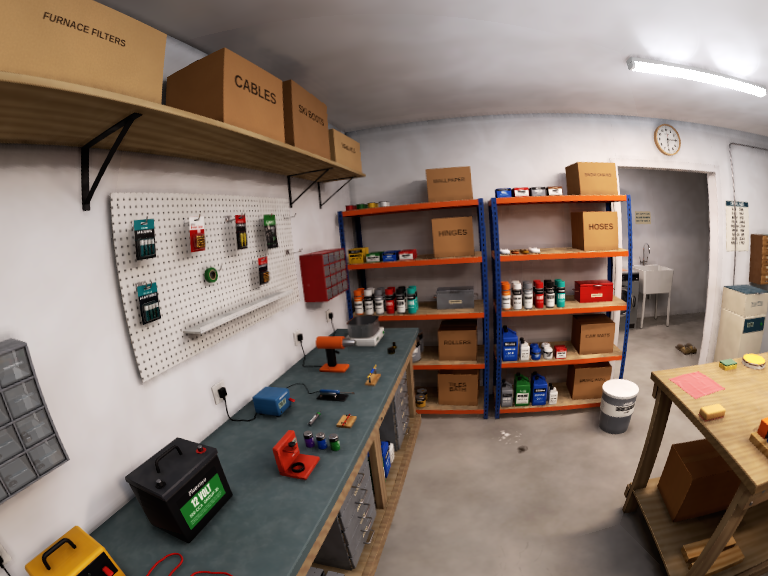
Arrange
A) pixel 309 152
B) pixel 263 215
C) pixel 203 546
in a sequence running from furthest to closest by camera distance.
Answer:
pixel 263 215, pixel 309 152, pixel 203 546

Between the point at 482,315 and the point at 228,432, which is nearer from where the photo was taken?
the point at 228,432

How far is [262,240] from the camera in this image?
5.574 ft

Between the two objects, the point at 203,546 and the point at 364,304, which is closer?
the point at 203,546

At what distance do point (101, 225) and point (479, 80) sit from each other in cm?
216.0

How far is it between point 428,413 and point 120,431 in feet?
7.998

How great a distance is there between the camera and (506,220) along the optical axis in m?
2.816

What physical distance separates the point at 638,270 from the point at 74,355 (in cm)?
573.0

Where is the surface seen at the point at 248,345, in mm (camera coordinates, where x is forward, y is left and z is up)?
(1580, 652, -277)

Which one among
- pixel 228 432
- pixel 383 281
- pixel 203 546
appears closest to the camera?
pixel 203 546

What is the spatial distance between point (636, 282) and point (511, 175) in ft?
9.531

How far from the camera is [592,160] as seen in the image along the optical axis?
2.518 m

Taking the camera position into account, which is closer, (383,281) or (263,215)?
(263,215)

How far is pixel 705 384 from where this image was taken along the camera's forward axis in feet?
3.485

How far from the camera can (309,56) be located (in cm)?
145.2

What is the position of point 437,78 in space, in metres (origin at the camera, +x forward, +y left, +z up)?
(1.877, -0.331, 1.297)

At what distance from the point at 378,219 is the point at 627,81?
233.4cm

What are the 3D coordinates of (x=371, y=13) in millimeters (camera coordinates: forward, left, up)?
(1124, 51, 1127)

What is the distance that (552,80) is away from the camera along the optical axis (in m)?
1.818

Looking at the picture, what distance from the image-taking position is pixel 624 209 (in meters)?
4.367

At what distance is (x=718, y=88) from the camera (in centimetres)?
131.7

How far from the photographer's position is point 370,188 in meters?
3.041

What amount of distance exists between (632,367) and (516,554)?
2745 mm
